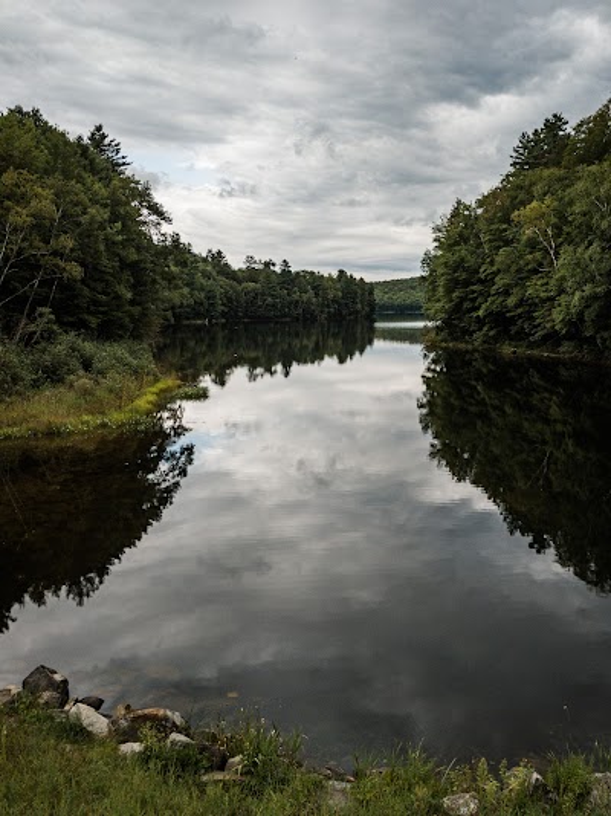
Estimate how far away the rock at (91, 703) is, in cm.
928.9
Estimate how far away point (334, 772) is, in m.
7.660
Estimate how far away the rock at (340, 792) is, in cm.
683.6
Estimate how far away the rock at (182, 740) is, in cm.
752.0
